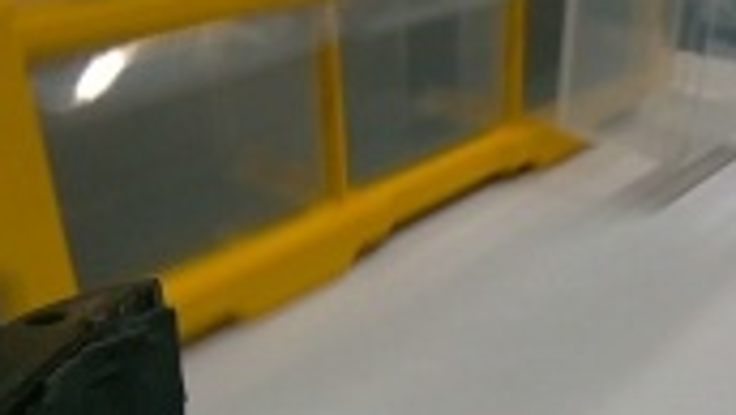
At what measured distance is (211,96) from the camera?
1.088 ft

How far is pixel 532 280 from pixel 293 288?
0.095 m

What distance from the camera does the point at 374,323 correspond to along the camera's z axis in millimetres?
349

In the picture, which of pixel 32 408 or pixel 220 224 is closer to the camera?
pixel 32 408

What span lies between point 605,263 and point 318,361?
133mm

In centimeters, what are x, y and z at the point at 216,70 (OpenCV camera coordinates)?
(-4.6, -4.3, 31.5)

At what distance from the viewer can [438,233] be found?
414 millimetres

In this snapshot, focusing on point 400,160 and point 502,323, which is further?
point 400,160

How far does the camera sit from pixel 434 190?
1.381 ft

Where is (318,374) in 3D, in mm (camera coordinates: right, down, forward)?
(-16, 57, 320)

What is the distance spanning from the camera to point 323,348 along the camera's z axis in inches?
13.18

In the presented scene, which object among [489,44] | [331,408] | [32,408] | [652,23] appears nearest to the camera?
[32,408]

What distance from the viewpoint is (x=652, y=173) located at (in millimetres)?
471

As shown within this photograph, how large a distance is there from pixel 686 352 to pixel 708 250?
8.5 cm

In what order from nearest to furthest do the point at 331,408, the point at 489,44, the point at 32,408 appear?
the point at 32,408, the point at 331,408, the point at 489,44

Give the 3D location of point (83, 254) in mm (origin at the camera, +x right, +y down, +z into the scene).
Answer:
(-86, 15, 310)

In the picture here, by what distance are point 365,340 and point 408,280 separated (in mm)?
47

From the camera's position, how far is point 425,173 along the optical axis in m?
0.417

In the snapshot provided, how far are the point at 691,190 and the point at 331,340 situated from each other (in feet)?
0.695

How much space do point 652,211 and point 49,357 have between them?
38.4 cm

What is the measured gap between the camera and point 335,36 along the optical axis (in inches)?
13.73

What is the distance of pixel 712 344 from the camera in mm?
323

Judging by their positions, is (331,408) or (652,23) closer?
(331,408)
